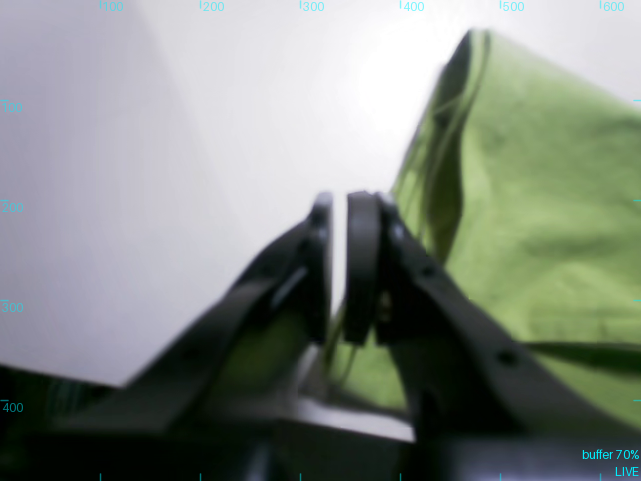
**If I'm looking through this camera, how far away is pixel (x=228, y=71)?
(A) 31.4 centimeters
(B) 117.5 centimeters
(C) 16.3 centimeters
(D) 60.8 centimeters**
(C) 16.3 centimeters

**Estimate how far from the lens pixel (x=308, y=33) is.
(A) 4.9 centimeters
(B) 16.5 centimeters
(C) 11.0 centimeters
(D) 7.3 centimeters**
(B) 16.5 centimeters

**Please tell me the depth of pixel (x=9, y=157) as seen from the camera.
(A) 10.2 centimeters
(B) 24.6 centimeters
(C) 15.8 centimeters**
(C) 15.8 centimeters

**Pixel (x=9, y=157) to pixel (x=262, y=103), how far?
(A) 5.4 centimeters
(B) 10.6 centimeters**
(B) 10.6 centimeters

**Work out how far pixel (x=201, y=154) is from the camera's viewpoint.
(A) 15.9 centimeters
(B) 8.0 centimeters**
(A) 15.9 centimeters

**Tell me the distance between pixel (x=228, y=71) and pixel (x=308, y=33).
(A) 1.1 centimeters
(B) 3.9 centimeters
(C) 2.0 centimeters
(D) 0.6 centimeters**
(B) 3.9 centimeters

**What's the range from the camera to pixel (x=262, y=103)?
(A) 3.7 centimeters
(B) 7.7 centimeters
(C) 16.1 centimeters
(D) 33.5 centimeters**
(C) 16.1 centimeters

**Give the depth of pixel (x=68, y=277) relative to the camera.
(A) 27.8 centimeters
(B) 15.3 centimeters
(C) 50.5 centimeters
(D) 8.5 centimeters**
(B) 15.3 centimeters

